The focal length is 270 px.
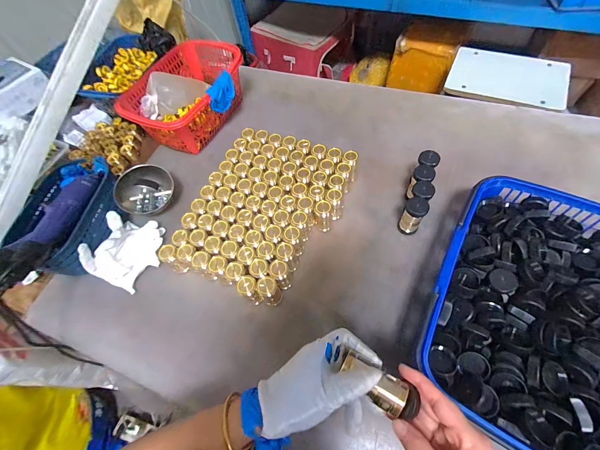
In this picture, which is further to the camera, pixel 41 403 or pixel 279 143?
pixel 41 403

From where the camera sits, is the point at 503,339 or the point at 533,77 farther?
the point at 533,77

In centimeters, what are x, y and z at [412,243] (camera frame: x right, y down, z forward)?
(20.3, 3.3, 49.1)

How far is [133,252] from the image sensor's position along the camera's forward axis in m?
0.512

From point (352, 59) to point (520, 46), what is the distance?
2.550 feet

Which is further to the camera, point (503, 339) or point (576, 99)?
point (576, 99)

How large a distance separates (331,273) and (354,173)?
0.716 ft

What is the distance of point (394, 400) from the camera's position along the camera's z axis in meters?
0.244

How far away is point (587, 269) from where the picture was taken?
0.378 m

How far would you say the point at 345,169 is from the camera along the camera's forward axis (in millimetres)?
512

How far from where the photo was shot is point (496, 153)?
0.572 metres

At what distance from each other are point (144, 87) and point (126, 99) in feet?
0.166

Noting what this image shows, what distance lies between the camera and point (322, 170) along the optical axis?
0.520m

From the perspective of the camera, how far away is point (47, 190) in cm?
53.5

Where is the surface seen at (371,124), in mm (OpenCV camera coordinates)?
(171, -241, 653)

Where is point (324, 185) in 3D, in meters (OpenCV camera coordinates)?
(0.045, -0.073, 0.505)

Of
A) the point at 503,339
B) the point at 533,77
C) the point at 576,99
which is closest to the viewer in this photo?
the point at 503,339

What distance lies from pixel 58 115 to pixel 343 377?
2.046ft

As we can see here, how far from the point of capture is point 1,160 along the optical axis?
58.9 centimetres

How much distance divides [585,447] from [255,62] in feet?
5.129

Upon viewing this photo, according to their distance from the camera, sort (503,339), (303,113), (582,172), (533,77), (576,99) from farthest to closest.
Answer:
1. (576,99)
2. (533,77)
3. (303,113)
4. (582,172)
5. (503,339)

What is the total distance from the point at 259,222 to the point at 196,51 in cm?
53.8

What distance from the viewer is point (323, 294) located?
0.471 m
